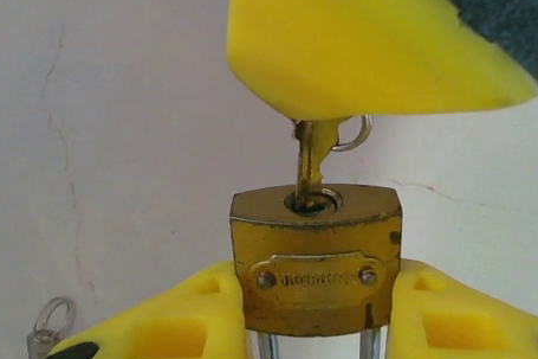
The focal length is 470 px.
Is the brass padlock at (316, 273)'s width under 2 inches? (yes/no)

Yes

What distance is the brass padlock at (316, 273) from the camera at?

About 3.2 inches

